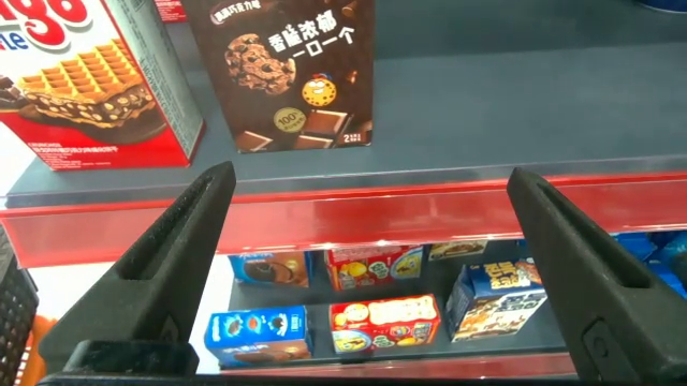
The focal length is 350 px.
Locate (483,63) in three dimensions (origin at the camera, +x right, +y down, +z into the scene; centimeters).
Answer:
(11.3, -10.8, 28.4)

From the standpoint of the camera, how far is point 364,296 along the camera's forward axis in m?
0.54

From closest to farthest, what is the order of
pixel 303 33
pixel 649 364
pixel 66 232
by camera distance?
pixel 649 364 → pixel 303 33 → pixel 66 232

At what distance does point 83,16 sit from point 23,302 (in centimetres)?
25.3

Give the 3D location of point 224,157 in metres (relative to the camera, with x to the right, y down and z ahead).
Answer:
(-0.077, -0.026, 0.227)

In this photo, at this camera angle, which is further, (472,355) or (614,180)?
(472,355)

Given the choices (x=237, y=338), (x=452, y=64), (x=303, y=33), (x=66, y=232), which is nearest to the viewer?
(x=303, y=33)

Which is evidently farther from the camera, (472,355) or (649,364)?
(472,355)

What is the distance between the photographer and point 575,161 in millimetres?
216

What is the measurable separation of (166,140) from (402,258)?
0.38m

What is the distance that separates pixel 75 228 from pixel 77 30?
118 mm

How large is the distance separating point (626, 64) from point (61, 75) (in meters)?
0.38

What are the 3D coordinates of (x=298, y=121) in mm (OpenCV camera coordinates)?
(-27, -45, 212)

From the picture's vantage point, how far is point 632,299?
7.5 cm

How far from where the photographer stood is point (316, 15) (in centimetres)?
16.4

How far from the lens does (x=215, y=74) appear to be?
0.602ft

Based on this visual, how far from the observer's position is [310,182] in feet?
0.71

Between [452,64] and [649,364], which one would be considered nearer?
[649,364]

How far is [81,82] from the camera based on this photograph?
178 mm

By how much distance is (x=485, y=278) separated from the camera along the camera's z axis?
41.4cm

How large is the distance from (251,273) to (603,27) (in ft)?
1.71

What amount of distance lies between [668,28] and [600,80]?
0.391 ft

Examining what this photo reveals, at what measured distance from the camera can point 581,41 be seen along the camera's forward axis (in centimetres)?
30.1
